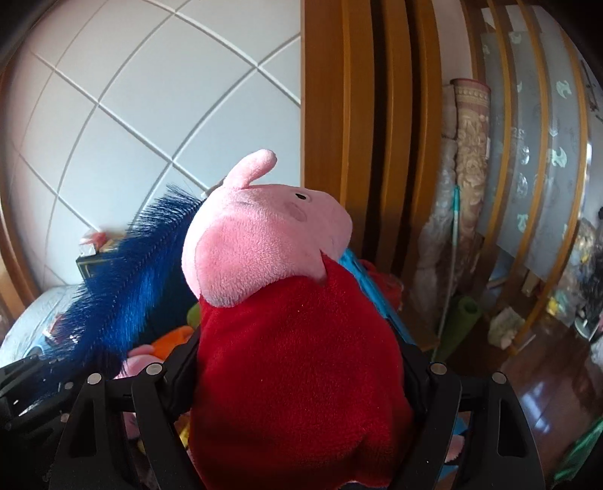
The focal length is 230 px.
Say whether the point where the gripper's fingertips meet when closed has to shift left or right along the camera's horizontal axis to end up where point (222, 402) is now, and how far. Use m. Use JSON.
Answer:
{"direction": "left", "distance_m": 0.025}

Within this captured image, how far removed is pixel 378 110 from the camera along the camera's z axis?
586 millimetres

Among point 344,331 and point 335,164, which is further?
point 335,164

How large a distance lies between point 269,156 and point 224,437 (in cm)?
13.1

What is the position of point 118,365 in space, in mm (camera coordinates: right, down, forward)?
(-118, 72, 108)

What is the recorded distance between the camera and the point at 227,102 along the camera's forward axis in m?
0.599

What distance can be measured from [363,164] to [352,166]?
0.118ft

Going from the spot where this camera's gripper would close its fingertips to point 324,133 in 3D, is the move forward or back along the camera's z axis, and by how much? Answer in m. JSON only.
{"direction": "forward", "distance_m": 0.480}

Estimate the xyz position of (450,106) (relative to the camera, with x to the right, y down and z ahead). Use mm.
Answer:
(590, -576, 601)

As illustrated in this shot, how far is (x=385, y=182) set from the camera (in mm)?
687

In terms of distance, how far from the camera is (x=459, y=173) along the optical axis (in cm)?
73.0

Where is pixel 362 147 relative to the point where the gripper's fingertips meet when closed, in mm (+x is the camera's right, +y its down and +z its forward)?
(191, -355, 479)

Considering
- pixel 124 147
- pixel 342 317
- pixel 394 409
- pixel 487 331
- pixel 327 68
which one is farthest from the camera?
pixel 487 331

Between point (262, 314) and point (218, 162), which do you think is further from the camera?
point (218, 162)

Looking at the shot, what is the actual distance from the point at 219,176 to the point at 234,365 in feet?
2.471

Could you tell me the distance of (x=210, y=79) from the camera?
544 mm

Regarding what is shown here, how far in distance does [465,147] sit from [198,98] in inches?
39.14

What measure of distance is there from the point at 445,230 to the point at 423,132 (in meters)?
0.403

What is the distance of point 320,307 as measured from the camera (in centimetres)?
8.0

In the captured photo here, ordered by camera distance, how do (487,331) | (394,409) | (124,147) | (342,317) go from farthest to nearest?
(487,331) > (124,147) > (342,317) > (394,409)

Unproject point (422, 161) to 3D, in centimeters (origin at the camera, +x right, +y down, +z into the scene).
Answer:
(43.0, -32.7, 66.2)

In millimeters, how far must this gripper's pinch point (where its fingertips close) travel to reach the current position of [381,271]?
797

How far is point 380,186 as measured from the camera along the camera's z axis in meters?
0.710

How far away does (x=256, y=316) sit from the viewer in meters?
0.077

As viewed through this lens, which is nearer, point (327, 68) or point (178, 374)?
point (178, 374)

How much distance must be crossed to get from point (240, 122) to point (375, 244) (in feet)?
2.081

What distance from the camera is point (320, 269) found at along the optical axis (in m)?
0.092
